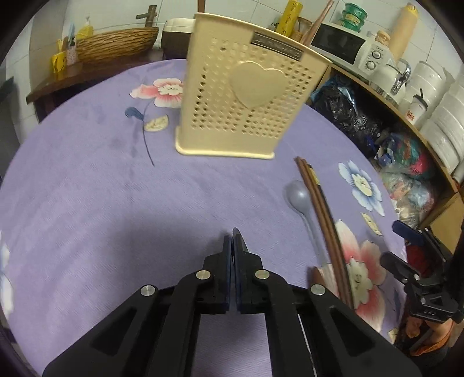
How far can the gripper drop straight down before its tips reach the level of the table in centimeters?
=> 1.9
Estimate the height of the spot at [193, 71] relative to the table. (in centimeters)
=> 9.7
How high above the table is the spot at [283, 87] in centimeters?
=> 10.1
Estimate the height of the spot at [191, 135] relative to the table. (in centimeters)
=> 2.5
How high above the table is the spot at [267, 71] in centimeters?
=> 11.2
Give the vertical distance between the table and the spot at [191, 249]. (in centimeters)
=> 0.0
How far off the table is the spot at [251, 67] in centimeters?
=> 11.1
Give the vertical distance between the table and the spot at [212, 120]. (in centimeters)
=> 4.5
